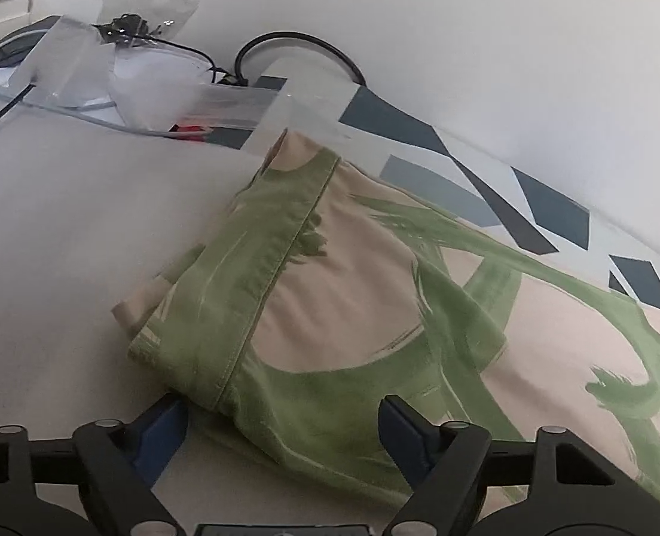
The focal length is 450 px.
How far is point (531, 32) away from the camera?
1.241 ft

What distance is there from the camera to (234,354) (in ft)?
0.493

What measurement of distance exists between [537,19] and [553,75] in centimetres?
6.1

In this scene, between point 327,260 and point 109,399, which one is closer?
point 109,399

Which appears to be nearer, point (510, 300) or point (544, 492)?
point (544, 492)

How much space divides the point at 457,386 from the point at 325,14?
0.379 meters

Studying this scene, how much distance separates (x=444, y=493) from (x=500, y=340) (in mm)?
167

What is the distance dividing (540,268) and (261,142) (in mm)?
221

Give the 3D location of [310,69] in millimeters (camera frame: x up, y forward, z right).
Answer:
(200, 416, -16)

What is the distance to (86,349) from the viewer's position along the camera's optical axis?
14.8 centimetres

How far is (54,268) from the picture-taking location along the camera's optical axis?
17.0 centimetres

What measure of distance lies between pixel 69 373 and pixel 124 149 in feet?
0.575

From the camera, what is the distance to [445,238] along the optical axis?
10.49 inches

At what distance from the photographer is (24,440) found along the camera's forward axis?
74 millimetres

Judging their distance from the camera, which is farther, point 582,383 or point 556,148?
point 556,148

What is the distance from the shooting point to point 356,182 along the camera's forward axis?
25.5 cm

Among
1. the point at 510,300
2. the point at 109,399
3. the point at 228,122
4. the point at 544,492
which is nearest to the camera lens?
the point at 544,492

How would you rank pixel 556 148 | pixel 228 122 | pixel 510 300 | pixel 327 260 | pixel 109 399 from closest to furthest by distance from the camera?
1. pixel 109 399
2. pixel 327 260
3. pixel 510 300
4. pixel 228 122
5. pixel 556 148

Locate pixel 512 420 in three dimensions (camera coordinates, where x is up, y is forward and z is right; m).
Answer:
(-0.070, 0.189, 0.088)

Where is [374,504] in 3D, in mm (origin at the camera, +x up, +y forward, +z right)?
(-83, 142, 18)

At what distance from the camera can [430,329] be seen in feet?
0.686

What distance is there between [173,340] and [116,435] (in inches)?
2.19

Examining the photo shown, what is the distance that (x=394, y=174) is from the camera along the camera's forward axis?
1.103 feet
